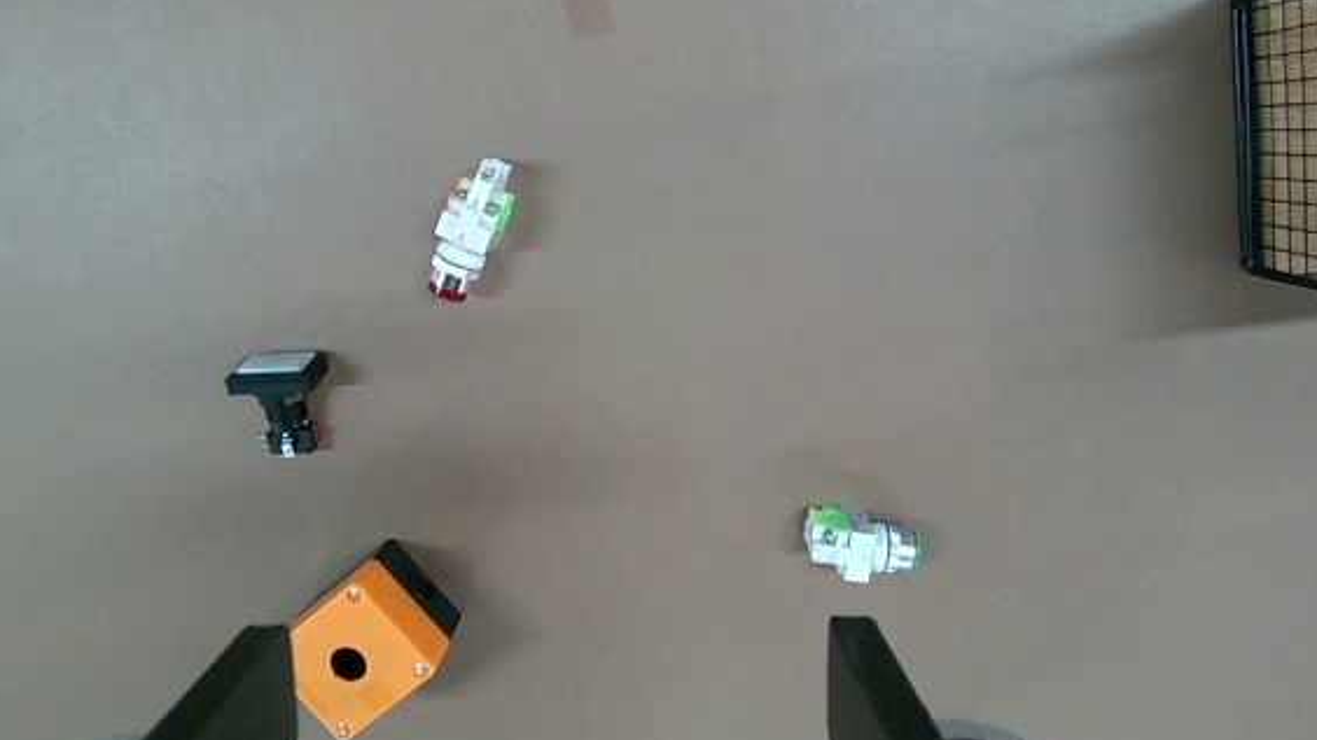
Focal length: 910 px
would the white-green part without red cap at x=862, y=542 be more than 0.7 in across yes
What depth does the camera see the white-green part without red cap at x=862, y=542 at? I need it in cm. roughly 51.1 cm
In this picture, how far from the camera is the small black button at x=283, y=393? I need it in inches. roughly 20.6 in
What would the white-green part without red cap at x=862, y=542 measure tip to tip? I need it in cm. roughly 6.9 cm
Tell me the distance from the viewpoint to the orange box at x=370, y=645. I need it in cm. roughly 51.5 cm
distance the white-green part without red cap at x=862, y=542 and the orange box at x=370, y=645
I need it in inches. roughly 11.3 in
